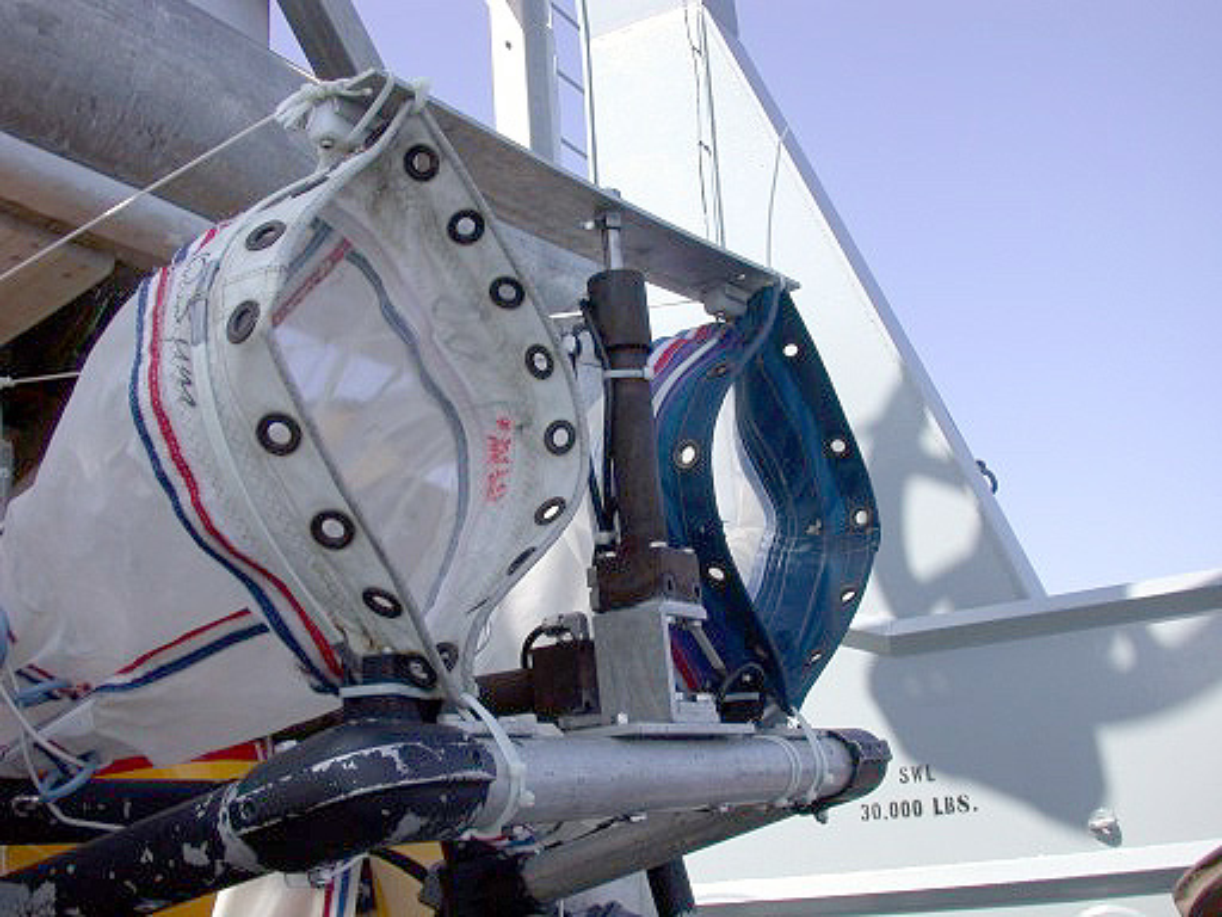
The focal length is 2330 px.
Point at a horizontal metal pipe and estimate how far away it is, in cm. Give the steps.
Location: (662, 774)
Endpoints: (490, 789), (853, 765)
Apparent size = sqrt((853 - 490)^2 + (789 - 765)^2) = 364 px
True size ≈ 26.5 cm
Distance from the camera = focal length * true size / apparent size = 2330 * 26.5 / 364 = 169.6 cm
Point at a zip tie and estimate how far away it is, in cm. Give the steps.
Location: (511, 765)
Endpoints: (473, 696), (516, 810)
Apparent size = sqrt((516 - 473)^2 + (810 - 696)^2) = 122 px
True size ≈ 8.1 cm
Distance from the camera = focal length * true size / apparent size = 2330 * 8.1 / 122 = 154.7 cm
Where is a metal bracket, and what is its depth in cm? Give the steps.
Location: (645, 667)
Endpoints: (631, 607), (659, 722)
Apparent size = sqrt((659 - 631)^2 + (722 - 607)^2) = 118 px
True size ≈ 9.0 cm
Distance from the camera = focal length * true size / apparent size = 2330 * 9.0 / 118 = 177.7 cm
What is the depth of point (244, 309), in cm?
153.6
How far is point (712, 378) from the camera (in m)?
2.047
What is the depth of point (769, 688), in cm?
198.3
